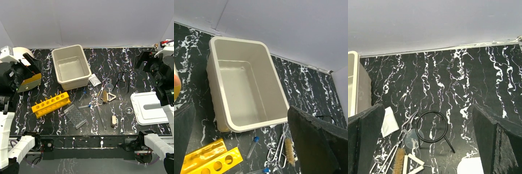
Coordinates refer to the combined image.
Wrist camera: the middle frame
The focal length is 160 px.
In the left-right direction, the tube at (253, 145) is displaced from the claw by 4 centimeters to the right.
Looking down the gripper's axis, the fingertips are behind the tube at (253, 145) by 11 centimeters.
